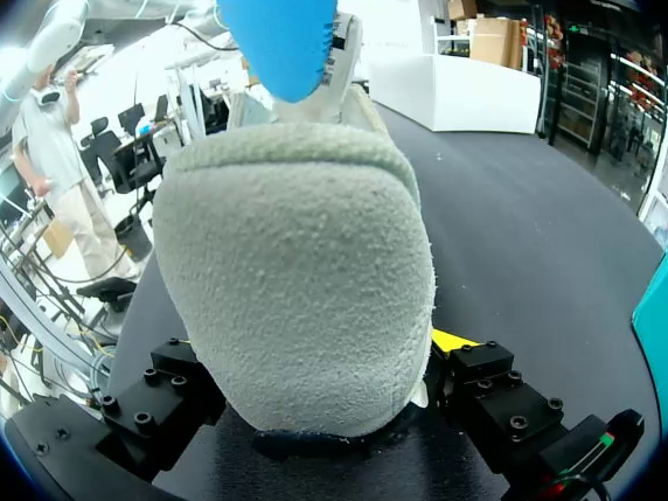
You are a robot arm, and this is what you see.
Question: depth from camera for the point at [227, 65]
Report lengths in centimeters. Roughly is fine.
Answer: Roughly 294 cm.

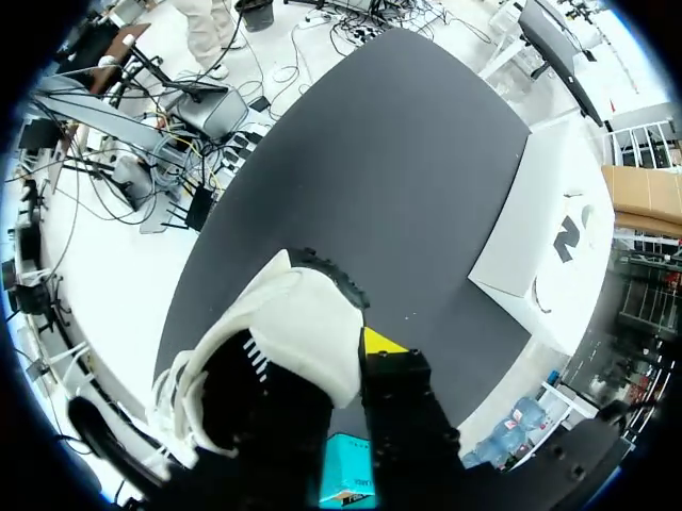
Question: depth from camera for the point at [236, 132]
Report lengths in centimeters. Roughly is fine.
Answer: Roughly 85 cm.

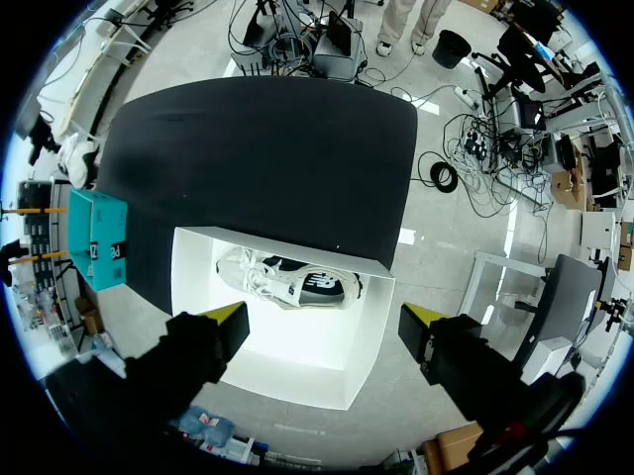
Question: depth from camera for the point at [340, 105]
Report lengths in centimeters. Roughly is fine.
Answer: Roughly 41 cm.

